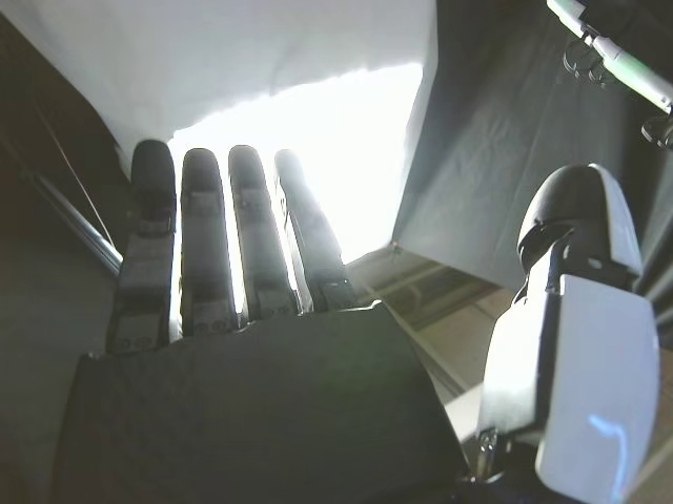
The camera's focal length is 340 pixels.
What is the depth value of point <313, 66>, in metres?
0.516 m
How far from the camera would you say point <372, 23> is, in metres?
0.521 m
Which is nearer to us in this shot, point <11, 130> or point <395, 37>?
point <11, 130>
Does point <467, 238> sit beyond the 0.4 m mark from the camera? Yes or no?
yes
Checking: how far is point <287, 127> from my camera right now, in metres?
0.570 m
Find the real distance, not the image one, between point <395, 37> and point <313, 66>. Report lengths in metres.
0.170 m
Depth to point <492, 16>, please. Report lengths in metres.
0.636 m
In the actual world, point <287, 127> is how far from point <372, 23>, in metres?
0.212 m
